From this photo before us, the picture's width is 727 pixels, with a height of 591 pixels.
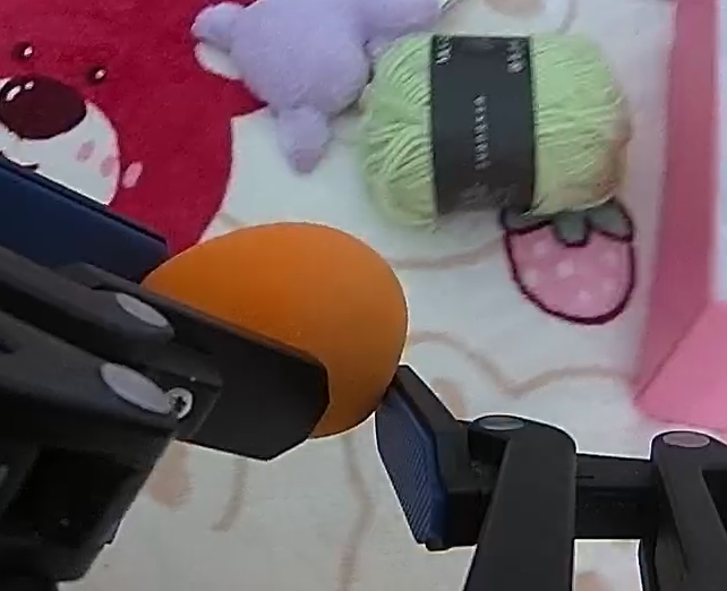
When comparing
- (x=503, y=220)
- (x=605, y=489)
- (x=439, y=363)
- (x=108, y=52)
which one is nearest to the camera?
(x=605, y=489)

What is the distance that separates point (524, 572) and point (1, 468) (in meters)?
0.045

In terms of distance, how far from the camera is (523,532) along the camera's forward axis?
0.080 m

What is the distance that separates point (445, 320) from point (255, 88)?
149 mm

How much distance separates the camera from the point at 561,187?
13.27 inches

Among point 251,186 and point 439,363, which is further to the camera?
point 251,186

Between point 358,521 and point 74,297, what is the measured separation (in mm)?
250

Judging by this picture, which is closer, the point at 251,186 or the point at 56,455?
the point at 56,455

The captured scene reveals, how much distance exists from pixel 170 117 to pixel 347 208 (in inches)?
4.06

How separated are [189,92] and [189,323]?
327mm

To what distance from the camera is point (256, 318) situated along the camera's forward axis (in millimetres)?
141

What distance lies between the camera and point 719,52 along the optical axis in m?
0.272

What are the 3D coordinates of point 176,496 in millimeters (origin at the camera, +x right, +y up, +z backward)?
(-71, -80, -319)

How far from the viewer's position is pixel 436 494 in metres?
0.105

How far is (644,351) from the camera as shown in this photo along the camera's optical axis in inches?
13.26

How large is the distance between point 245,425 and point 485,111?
23.1cm

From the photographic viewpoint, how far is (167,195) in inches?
15.23

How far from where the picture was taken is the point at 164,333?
0.094 metres

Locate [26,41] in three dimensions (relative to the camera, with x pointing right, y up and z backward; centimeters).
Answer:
(-18.6, 14.0, -42.8)

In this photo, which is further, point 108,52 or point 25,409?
point 108,52

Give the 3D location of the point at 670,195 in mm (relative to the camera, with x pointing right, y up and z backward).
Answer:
(133, 40, -346)

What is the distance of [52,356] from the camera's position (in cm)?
6.5

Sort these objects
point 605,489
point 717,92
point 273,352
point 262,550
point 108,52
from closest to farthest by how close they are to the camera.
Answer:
1. point 605,489
2. point 273,352
3. point 717,92
4. point 262,550
5. point 108,52
